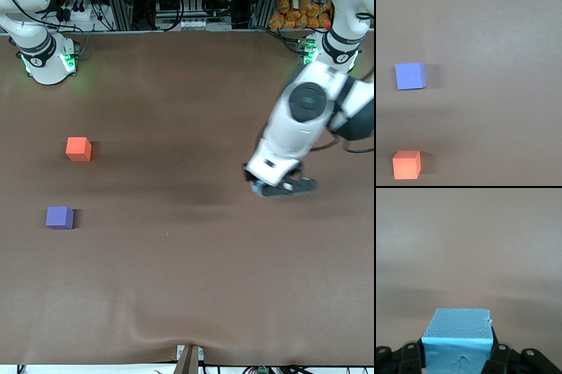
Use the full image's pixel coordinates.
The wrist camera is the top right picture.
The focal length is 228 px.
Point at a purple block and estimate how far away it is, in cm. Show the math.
Location: (410, 76)
Edges: (396, 77), (425, 75)
Apparent size = √((425 - 396)² + (77 - 75)²) = 29 px
True size ≈ 7.1 cm
Depth = focal length · true size / apparent size = 228 · 7.1 / 29 = 55.8 cm
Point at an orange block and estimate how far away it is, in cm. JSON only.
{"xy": [405, 164], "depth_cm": 60.2}
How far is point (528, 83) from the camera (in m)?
0.599
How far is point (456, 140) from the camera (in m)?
0.643
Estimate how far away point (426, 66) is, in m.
0.596
